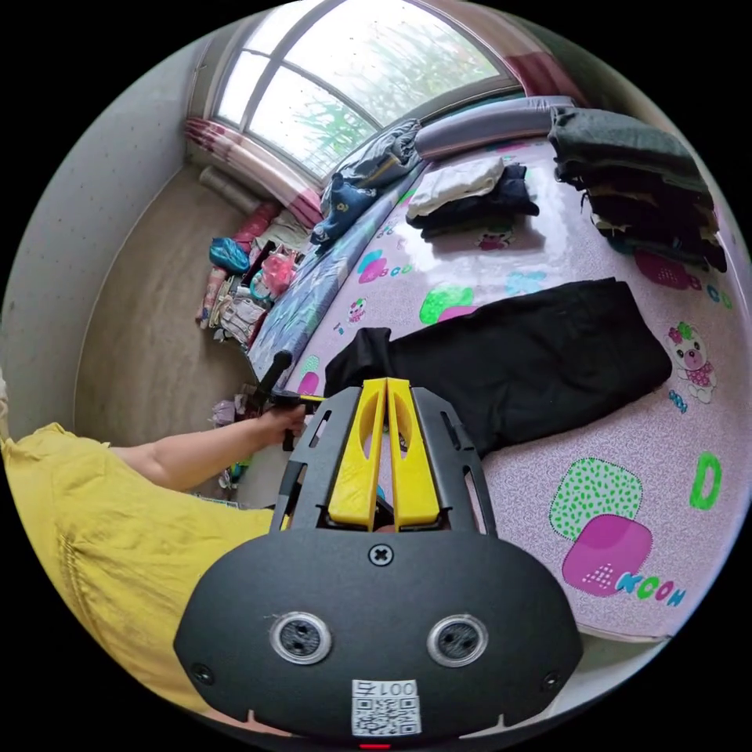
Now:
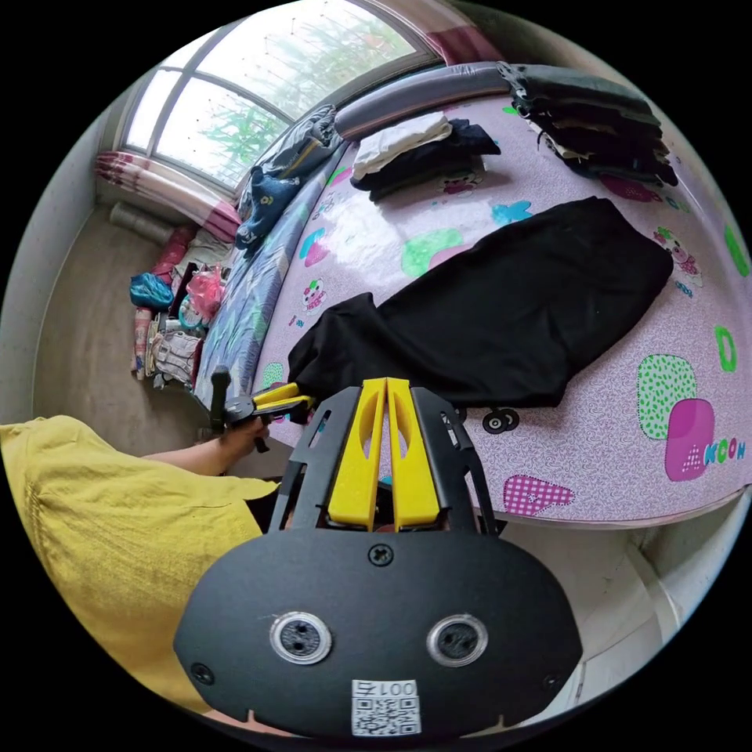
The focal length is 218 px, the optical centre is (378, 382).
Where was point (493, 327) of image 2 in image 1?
[458, 387]
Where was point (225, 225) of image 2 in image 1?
[308, 212]
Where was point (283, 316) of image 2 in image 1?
[331, 319]
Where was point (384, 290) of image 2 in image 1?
[401, 327]
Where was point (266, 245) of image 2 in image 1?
[335, 249]
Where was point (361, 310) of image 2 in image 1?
[378, 341]
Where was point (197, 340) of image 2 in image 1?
[261, 310]
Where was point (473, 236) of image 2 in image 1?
[482, 299]
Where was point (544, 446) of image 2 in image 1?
hidden
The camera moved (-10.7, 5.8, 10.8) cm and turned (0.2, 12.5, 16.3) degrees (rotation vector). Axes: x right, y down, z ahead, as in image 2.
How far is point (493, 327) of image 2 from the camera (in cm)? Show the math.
Same point in image 1: (458, 387)
Lens distortion: too large to triangulate
Estimated depth ≈ 27.6 cm
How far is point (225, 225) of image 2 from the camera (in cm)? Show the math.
Same point in image 1: (308, 212)
Lens distortion: too large to triangulate
Estimated depth ≈ 151.0 cm
